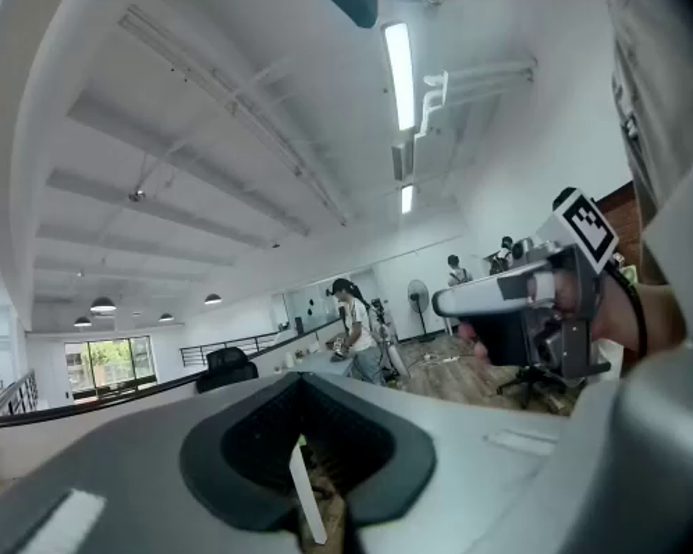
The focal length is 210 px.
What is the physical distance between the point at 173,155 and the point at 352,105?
2426 millimetres

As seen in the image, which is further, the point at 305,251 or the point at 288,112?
the point at 305,251

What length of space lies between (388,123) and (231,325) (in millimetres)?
6143

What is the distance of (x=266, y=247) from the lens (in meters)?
5.899

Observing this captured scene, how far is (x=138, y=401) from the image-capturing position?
0.698 meters

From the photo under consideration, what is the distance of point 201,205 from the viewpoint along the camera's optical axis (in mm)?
3298

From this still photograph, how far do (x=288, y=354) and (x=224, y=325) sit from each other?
176.54 inches

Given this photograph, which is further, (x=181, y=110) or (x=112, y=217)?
(x=112, y=217)

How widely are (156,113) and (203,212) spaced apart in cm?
243.3

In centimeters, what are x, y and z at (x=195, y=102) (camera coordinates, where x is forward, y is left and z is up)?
(148.0, 152.0, 192.3)

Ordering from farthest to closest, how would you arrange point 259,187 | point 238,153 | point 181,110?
point 259,187, point 238,153, point 181,110

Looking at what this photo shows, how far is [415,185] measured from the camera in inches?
139.32

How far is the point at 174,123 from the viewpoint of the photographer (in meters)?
1.579

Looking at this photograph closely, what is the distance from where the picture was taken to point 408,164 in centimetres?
269.5

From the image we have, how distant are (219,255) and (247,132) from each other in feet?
14.091

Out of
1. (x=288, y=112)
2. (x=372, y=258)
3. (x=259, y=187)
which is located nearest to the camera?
(x=288, y=112)

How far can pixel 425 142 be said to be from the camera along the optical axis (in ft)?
10.169

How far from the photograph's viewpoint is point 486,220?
13.849 feet

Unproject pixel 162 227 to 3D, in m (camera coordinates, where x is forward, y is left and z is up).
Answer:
(3.229, 3.735, 1.047)

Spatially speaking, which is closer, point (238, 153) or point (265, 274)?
point (238, 153)

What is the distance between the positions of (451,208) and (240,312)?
21.577 ft

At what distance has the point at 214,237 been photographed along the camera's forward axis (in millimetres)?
4465

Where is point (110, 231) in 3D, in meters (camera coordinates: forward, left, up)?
(2.505, 4.573, 0.925)
